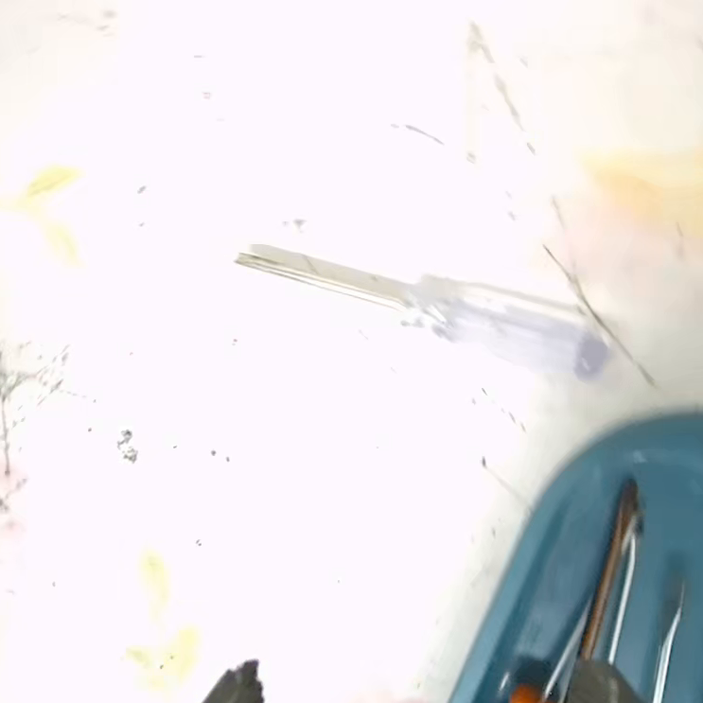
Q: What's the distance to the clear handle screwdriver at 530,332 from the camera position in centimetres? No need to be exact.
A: 24 centimetres.
